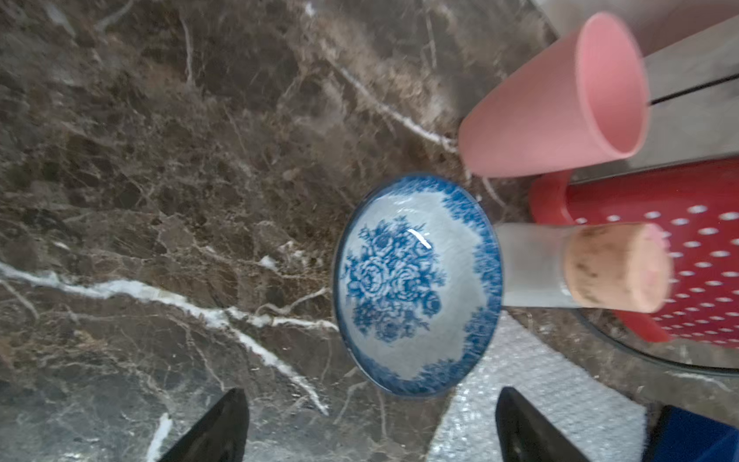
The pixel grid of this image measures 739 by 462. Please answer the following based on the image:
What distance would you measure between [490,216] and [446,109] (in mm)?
97

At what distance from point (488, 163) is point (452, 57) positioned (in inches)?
3.89

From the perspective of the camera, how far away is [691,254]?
0.21m

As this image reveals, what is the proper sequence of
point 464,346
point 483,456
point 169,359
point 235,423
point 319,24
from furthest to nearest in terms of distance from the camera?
point 483,456 > point 319,24 > point 464,346 > point 169,359 > point 235,423

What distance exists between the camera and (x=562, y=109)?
0.16 meters

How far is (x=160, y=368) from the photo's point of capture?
0.503 ft

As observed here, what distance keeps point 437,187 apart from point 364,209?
5.2cm

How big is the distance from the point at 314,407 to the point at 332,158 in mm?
155

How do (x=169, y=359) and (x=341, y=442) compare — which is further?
(x=341, y=442)

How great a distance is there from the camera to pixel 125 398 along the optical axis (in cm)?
14.6

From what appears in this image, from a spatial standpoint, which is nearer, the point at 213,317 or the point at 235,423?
the point at 235,423

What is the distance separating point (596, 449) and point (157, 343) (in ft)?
1.42

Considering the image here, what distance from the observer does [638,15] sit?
32.8cm

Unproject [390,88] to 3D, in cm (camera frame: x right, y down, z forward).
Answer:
(1.7, -10.3, 23.0)

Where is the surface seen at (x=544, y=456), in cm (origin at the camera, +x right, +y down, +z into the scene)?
(4.2, 5.0, 6.8)

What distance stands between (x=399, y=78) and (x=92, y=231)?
8.48 inches

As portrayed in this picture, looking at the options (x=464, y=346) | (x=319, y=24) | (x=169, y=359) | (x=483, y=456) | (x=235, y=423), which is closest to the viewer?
(x=235, y=423)

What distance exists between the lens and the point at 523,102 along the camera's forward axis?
0.19 m

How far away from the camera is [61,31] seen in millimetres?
147

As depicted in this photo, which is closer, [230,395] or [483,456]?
[230,395]

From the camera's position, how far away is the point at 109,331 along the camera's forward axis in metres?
0.14

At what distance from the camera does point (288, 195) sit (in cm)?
19.0

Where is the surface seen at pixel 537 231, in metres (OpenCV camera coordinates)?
(0.120, 0.001, 0.209)
